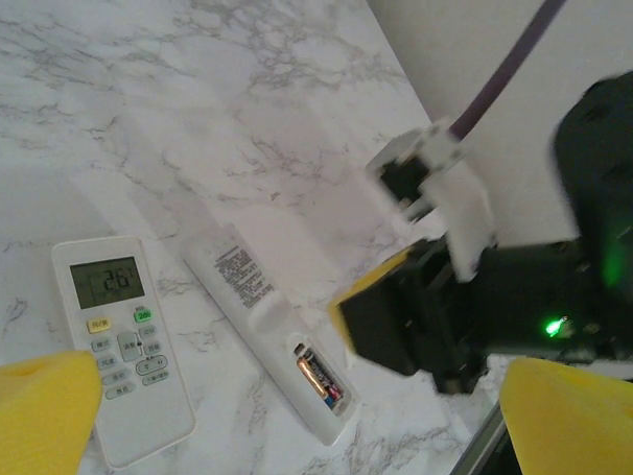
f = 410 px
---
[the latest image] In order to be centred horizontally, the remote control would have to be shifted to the right.
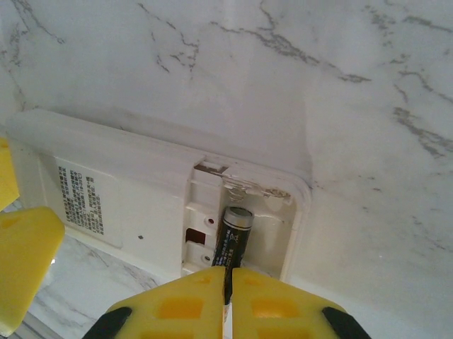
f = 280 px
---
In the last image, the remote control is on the left.
